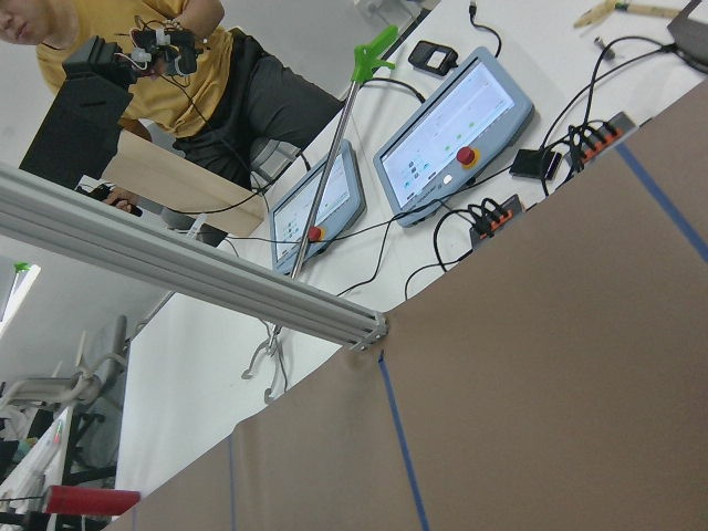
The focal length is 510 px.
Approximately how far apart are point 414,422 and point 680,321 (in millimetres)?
322

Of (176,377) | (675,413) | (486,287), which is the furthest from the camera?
(176,377)

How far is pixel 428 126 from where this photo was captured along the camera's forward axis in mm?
943

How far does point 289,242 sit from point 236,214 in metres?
0.235

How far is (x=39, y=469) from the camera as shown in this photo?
206.6 cm

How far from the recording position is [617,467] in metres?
0.460

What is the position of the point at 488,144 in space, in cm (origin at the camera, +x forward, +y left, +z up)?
(81.0, -21.1, 18.9)

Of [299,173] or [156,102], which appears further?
[156,102]

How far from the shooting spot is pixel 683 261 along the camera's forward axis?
0.476m

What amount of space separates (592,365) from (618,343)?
33 mm

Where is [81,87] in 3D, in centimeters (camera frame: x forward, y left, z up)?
(102.4, 55.0, 35.3)

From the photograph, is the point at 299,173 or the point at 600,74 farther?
the point at 299,173

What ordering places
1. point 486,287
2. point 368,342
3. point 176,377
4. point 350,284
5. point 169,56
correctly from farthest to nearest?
point 176,377, point 169,56, point 350,284, point 368,342, point 486,287

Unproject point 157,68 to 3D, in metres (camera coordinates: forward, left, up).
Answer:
(1.172, 0.453, 0.449)

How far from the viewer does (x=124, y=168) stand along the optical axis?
3.887 ft

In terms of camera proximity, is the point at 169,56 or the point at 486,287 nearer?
the point at 486,287

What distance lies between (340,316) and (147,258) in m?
0.255

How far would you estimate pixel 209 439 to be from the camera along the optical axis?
3.955 ft

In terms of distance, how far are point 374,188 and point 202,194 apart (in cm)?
48.4

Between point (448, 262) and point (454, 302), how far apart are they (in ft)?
0.544

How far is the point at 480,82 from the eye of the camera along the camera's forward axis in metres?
0.876

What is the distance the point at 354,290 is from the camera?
0.990m

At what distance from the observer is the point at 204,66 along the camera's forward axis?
1.507 m
